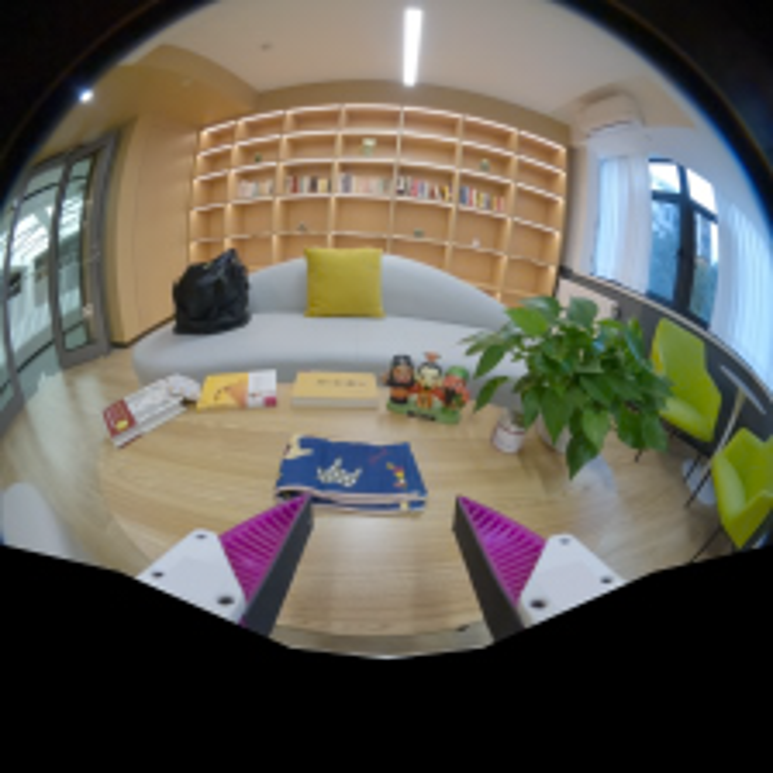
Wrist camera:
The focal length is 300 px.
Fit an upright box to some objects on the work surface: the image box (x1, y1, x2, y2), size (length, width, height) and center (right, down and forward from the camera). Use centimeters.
1. blue folded cloth: [276, 435, 428, 511]; [23.6, 14.1, 4.1]; [-5.8, 14.0, 49.8] cm

